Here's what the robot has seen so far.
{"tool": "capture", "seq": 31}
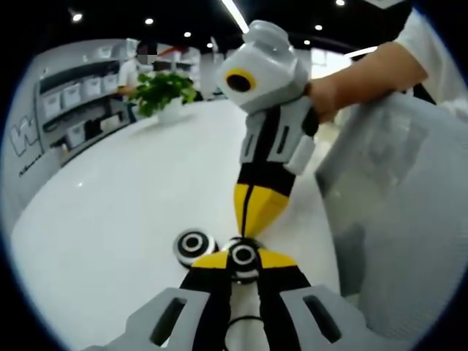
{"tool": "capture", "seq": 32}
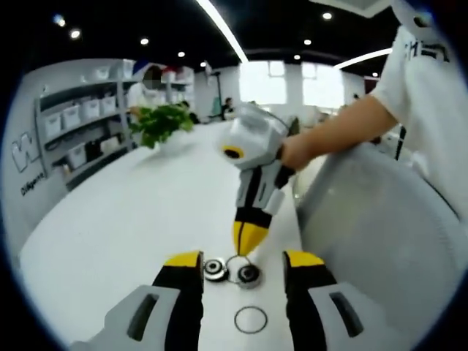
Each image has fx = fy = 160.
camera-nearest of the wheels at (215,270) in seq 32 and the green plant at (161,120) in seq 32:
The wheels
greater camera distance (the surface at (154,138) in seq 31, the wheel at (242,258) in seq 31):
The surface at (154,138) in seq 31
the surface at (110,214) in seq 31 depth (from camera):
0.187 m
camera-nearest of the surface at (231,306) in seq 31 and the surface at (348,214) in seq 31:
The surface at (231,306) in seq 31
